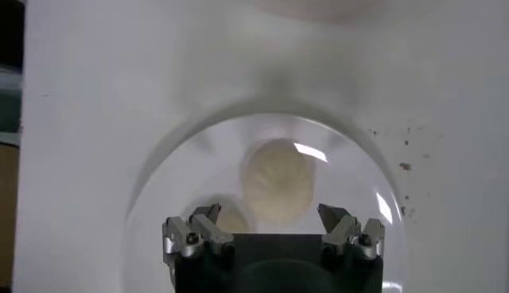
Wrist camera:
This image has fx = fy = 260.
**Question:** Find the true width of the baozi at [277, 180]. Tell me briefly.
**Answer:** About 0.083 m, judging by the image.

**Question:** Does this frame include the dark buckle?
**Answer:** nope

